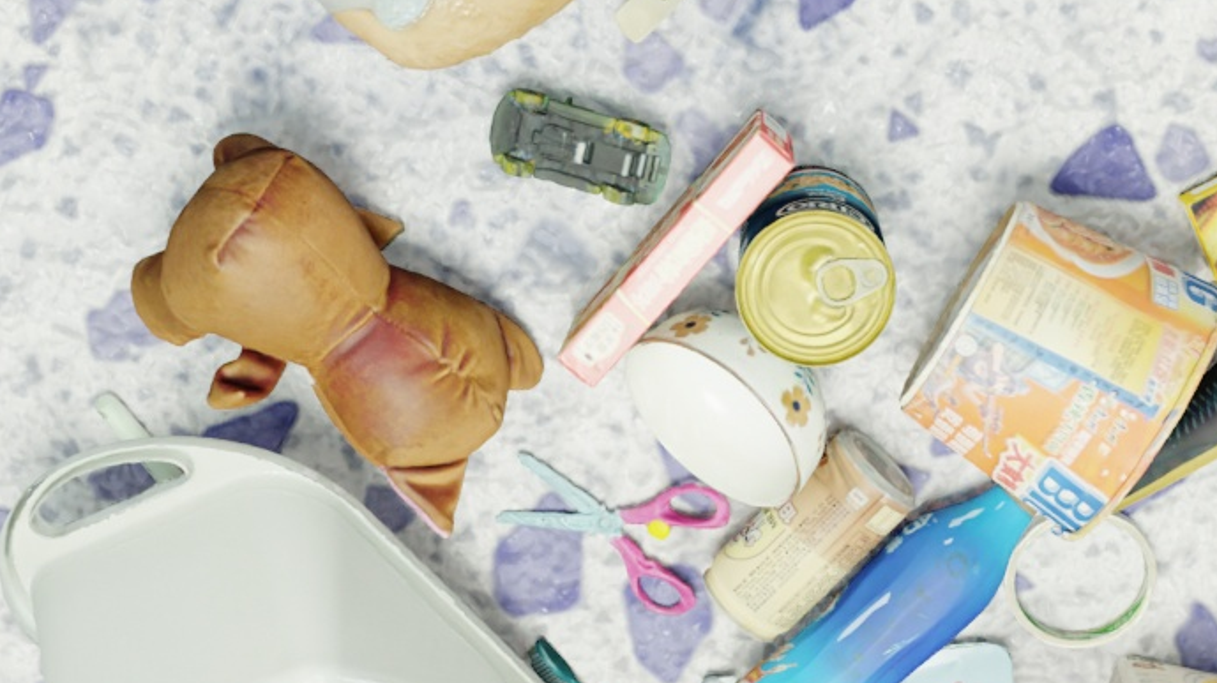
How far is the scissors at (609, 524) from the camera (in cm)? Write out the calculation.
Edges: (519, 451), (720, 527)
True span across the view ~ 12.1 cm
Span in the image = sqrt((720 - 519)**2 + (527 - 451)**2) = 215 px
Focal length ~ 1620 px
Depth = focal length * true span / span in the image = 1620 * 12.1 / 215 = 91.2 cm
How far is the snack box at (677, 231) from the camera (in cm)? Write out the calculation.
Edges: (784, 130), (568, 372)
True span across the view ~ 16.3 cm
Span in the image = sqrt((784 - 568)**2 + (372 - 130)**2) = 324 px
Depth = focal length * true span / span in the image = 1620 * 16.3 / 324 = 81.5 cm
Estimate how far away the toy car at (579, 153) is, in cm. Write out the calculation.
Edges: (491, 124), (669, 171)
True span across the view ~ 9.2 cm
Span in the image = sqrt((669 - 491)**2 + (171 - 124)**2) = 184 px
Depth = focal length * true span / span in the image = 1620 * 9.2 / 184 = 81.0 cm
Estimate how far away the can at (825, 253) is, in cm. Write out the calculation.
Edges: (815, 165), (815, 366)
True span across the view ~ 10.0 cm
Span in the image = 366 - 165 = 201 px
Depth = focal length * true span / span in the image = 1620 * 10.0 / 201 = 80.6 cm
